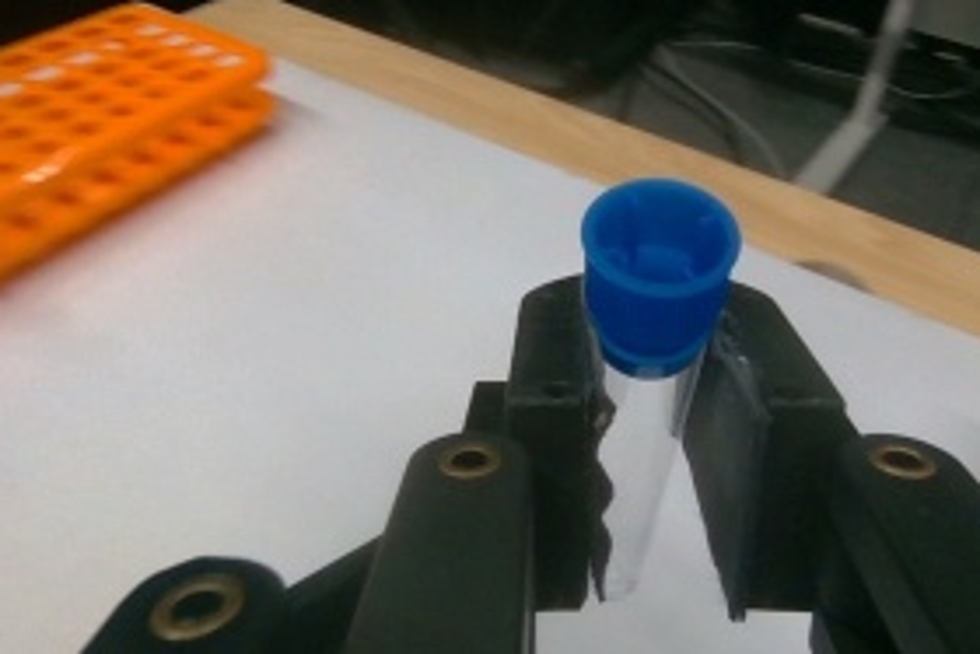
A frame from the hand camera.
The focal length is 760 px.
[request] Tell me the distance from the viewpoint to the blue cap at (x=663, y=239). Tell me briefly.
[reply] Relative to the camera, the blue cap at (x=663, y=239) sits at a depth of 0.082 m.
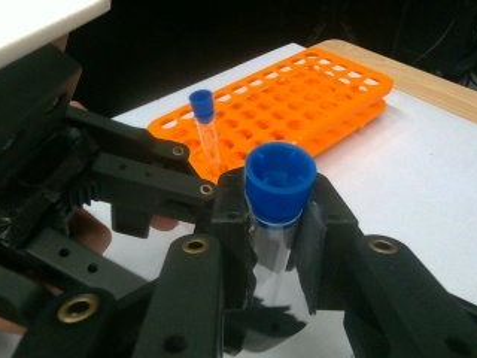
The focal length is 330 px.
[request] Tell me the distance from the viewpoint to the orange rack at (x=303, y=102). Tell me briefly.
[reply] Relative to the camera, the orange rack at (x=303, y=102) sits at a depth of 0.330 m.
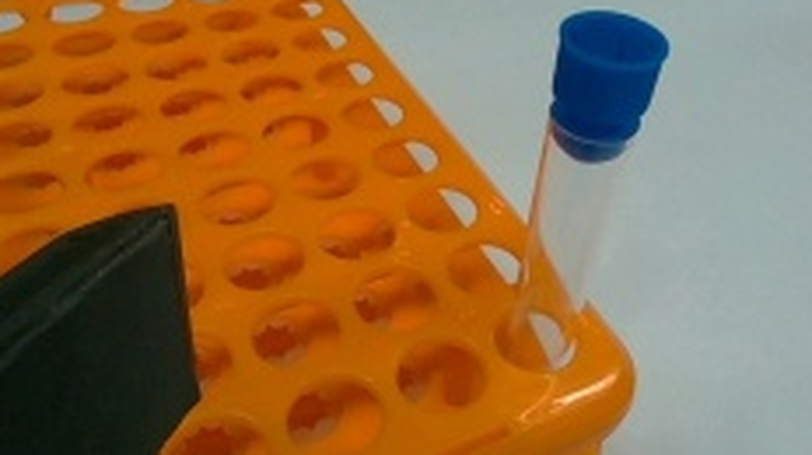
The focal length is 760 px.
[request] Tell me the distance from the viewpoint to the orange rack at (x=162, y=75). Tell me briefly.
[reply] Relative to the camera, the orange rack at (x=162, y=75) sits at a depth of 0.235 m.
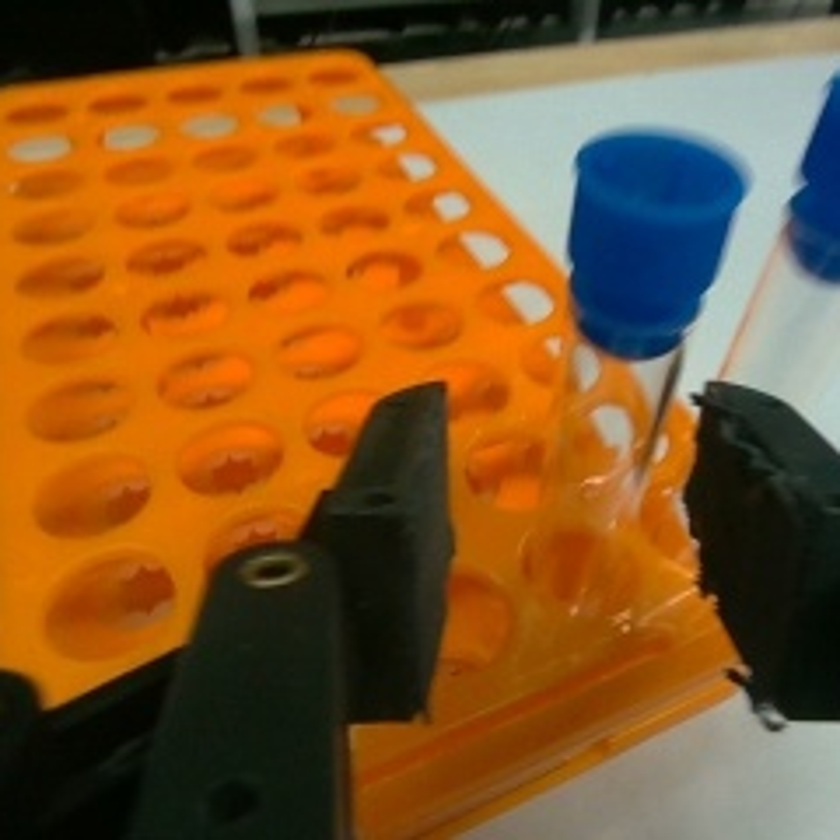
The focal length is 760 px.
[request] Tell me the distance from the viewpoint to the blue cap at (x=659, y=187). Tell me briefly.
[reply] Relative to the camera, the blue cap at (x=659, y=187) sits at a depth of 0.074 m.
